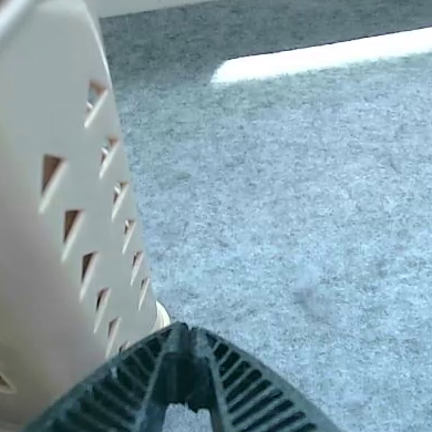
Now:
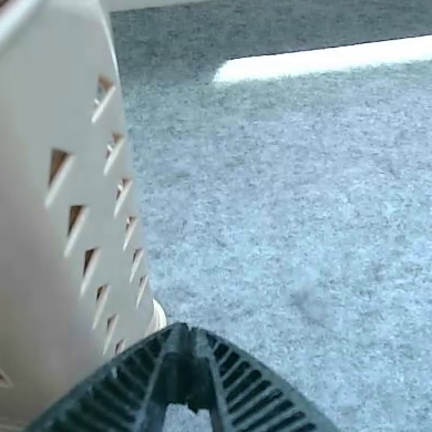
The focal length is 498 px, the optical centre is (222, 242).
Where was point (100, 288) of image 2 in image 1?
[100, 292]
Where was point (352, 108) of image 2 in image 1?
[351, 103]
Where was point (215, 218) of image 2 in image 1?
[216, 219]
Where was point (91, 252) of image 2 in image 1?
[89, 256]
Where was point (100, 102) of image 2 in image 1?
[93, 106]
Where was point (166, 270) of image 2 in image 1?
[169, 272]
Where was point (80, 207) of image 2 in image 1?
[76, 212]
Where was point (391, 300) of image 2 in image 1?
[395, 295]
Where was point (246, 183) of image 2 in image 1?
[246, 182]
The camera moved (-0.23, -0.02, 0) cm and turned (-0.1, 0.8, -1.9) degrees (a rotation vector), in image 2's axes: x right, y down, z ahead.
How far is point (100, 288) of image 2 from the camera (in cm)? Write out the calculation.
In image 1: (100, 292)
Lens distortion: small
Without the rotation = (100, 292) rotated by (0.1, -0.8, 1.9) degrees = (91, 287)
Shift in x = 91 − 100 = -9 px, too small to triangulate
Depth by eye ≈ 13.9 cm
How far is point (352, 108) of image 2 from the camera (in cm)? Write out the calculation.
In image 1: (351, 103)
Lens distortion: small
Without the rotation = (351, 103) rotated by (0.1, -0.8, 1.9) degrees = (348, 107)
Shift in x = 348 − 352 = -4 px, too small to triangulate
Depth by eye ≈ 32.1 cm
